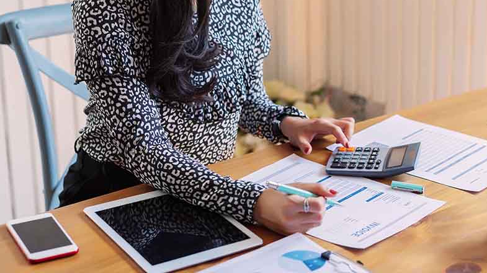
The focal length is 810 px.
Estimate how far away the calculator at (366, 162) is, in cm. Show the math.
Edges: (326, 164), (417, 159)
Actual size across the view ≈ 15.3 cm
Size in pixels = √((417 - 326)² + (164 - 159)²) = 91 px
Depth = focal length × actual size / size in pixels = 810 × 15.3 / 91 = 136.2 cm
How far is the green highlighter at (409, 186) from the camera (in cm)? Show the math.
Edges: (390, 183), (424, 190)
Actual size across the view ≈ 5.4 cm
Size in pixels = √((424 - 390)² + (190 - 183)²) = 35 px
Depth = focal length × actual size / size in pixels = 810 × 5.4 / 35 = 125.0 cm
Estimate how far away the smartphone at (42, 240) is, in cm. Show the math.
Edges: (5, 224), (78, 251)
Actual size across the view ≈ 10.7 cm
Size in pixels = √((78 - 5)² + (251 - 224)²) = 78 px
Depth = focal length × actual size / size in pixels = 810 × 10.7 / 78 = 111.1 cm
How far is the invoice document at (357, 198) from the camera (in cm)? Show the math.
Edges: (243, 177), (407, 228)
Actual size across the view ≈ 25.8 cm
Size in pixels = √((407 - 243)² + (228 - 177)²) = 172 px
Depth = focal length × actual size / size in pixels = 810 × 25.8 / 172 = 121.5 cm
